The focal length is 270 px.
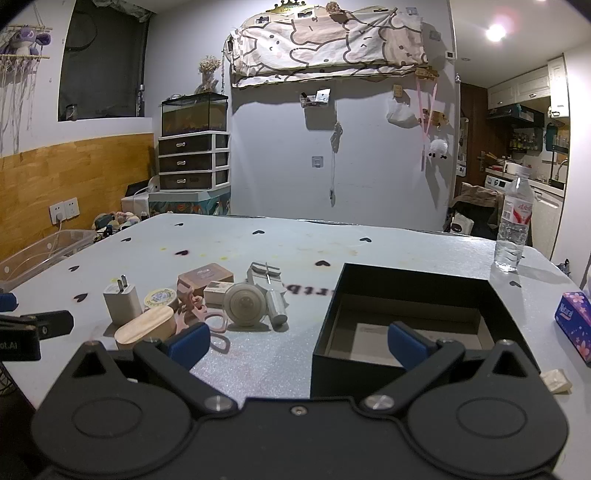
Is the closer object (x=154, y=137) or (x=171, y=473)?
(x=171, y=473)

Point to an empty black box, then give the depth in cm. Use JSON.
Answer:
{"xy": [414, 292], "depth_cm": 32.8}

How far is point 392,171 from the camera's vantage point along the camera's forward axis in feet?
3.97

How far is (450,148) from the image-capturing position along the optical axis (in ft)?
3.56

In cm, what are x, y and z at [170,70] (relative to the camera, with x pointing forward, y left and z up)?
(123.0, 78.4, 110.9)

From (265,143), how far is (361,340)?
4.029ft

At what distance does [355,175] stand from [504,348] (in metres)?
1.28

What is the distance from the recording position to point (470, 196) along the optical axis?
1076mm

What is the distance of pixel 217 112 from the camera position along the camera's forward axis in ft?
3.88

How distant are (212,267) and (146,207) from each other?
103.8cm

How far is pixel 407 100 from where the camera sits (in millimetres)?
1051

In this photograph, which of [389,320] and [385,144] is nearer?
[389,320]

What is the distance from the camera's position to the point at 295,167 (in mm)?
1321

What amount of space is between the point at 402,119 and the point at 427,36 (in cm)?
47.8

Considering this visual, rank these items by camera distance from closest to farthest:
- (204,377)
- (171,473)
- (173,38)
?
(171,473) → (204,377) → (173,38)

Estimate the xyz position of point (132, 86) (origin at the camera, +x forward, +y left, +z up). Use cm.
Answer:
(121.1, 104.3, 104.2)

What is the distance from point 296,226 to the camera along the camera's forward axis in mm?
703

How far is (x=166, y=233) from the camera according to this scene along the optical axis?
661mm
